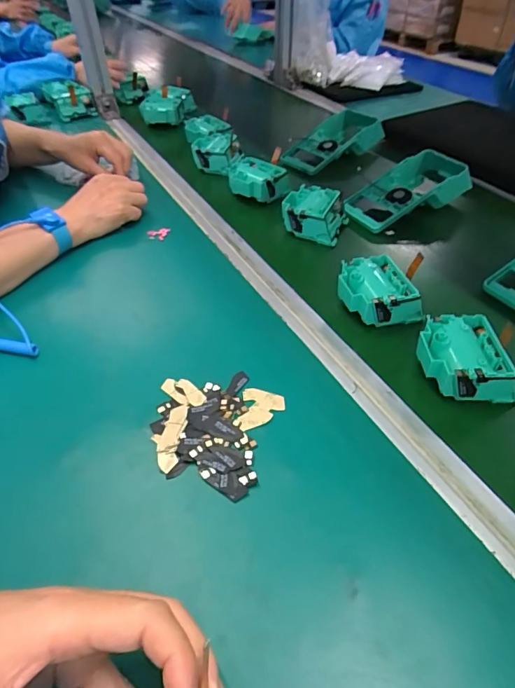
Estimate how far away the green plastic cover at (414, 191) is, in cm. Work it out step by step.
Endpoints: (351, 219), (463, 163)
Actual size ≈ 18.0 cm
Size in pixels = √((463 - 351)² + (219 - 163)²) = 125 px
Focal length ≈ 430 px
Depth = focal length · actual size / size in pixels = 430 · 18.0 / 125 = 61.9 cm
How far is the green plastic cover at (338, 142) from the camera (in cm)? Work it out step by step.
Endpoints: (280, 163), (379, 120)
Actual size ≈ 18.9 cm
Size in pixels = √((379 - 280)² + (163 - 120)²) = 108 px
Depth = focal length · actual size / size in pixels = 430 · 18.9 / 108 = 75.2 cm
